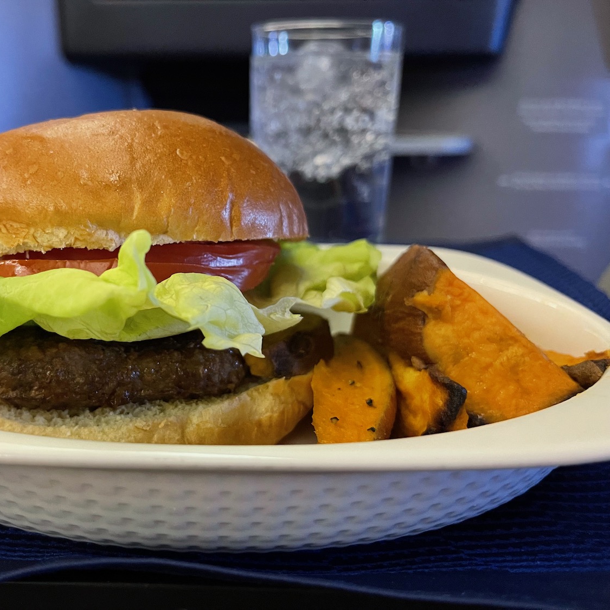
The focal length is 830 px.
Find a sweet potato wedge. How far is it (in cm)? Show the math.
Location: (463, 340)
Opposite edges: (384, 275), (550, 405)
Span in pixels = √((550 − 384)² + (405 − 275)²) = 211 px
Real span ≈ 5.5 cm
Distance = focal length × real span ÷ span in pixels = 830 × 5.5 ÷ 211 = 21.6 cm
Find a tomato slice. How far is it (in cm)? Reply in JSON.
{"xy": [159, 261], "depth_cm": 22.7}
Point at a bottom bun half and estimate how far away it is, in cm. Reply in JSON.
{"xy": [154, 419], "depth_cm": 22.0}
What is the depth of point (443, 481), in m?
0.177
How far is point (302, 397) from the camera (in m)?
0.234
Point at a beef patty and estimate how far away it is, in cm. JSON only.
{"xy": [97, 372], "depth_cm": 21.8}
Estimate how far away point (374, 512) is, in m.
0.182
